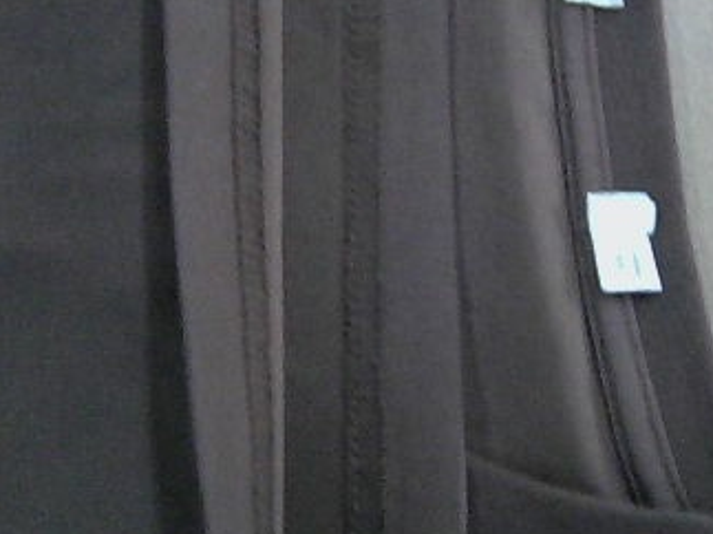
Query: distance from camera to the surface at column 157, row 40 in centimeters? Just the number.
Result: 20.3
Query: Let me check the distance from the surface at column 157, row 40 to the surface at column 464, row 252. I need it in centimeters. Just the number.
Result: 7.3
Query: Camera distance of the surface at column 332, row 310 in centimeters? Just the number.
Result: 18.9
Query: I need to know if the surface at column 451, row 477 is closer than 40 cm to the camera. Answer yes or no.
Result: yes
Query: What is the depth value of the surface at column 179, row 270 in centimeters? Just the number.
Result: 19.1
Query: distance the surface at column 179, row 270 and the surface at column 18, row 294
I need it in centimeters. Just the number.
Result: 2.9
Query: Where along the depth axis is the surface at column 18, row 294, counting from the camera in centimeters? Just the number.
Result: 19.1
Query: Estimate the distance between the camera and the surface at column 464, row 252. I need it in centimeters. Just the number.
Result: 19.0
